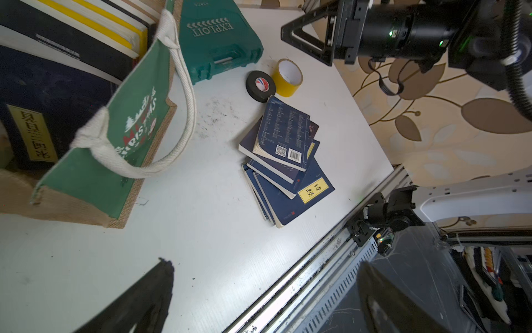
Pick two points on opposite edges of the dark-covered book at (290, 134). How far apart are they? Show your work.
Physical size ≈ 14.0 cm
Opposite edges: (260, 124), (311, 141)
Size in pixels = √((311 - 260)² + (141 - 124)²) = 54 px
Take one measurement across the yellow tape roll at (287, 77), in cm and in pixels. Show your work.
Physical size ≈ 9.5 cm
Opposite edges: (276, 89), (296, 64)
Size in pixels = √((296 - 276)² + (89 - 64)²) = 32 px
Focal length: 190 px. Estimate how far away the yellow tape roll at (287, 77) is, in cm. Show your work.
Distance = focal length × physical size / size in pixels = 190 × 9.5 / 32 = 56.4 cm
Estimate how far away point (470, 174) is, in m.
0.585
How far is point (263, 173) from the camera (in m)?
0.414
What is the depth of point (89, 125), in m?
0.138
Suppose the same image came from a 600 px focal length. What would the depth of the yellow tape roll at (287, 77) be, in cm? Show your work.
Distance = focal length × physical size / size in pixels = 600 × 9.5 / 32 = 178.1 cm
